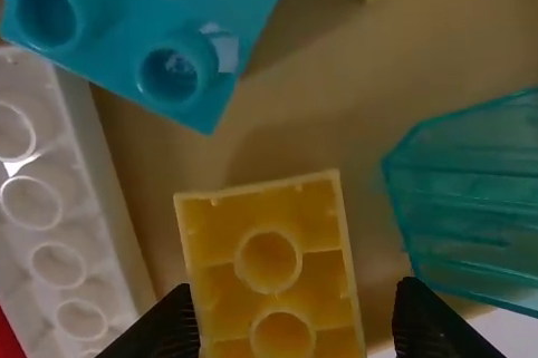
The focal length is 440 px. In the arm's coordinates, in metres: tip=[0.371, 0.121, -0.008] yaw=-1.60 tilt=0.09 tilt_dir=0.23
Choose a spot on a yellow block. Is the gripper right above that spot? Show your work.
Yellow block: pixel (278, 294)
Spot straight below the gripper: (298, 306)
Offset right in the picture: about -0.003 m
Offset up in the picture: about 0.012 m
Picture right, in the arm's axes = (cos(yaw), sin(yaw)) = (cos(-1.60), sin(-1.60)) = (-0.029, -1.000)
Picture up, in the arm's axes = (-sin(yaw), cos(yaw)) = (1.000, -0.029)
Move = offset right * picture right + offset up * picture up = -0.003 * (-0.029, -1.000) + 0.012 * (1.000, -0.029) = (0.012, 0.003) m
Target = tip + move = (0.371, 0.121) + (0.012, 0.003) = (0.383, 0.124) m
Distance to move = sqrt(0.012^2 + 0.003^2) = 0.012 m
Lined up (within 0.02 m)? 0.012 < 0.02, so yes
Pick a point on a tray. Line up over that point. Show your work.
Tray: pixel (376, 71)
Spot straight below the gripper: (298, 306)
Offset right in the picture: about 0.017 m
Offset up in the picture: about 0.049 m
Picture right, in the arm's axes = (cos(yaw), sin(yaw)) = (cos(-1.60), sin(-1.60)) = (-0.029, -1.000)
Picture up, in the arm's axes = (-sin(yaw), cos(yaw)) = (1.000, -0.029)
Move = offset right * picture right + offset up * picture up = 0.017 * (-0.029, -1.000) + 0.049 * (1.000, -0.029) = (0.049, -0.018) m
Target = tip + move = (0.371, 0.121) + (0.049, -0.018) = (0.420, 0.103) m
Distance to move = sqrt(0.049^2 + (-0.018)^2) = 0.052 m
Lined up already (within 0.02 m)? 0.052 >= 0.02, so no
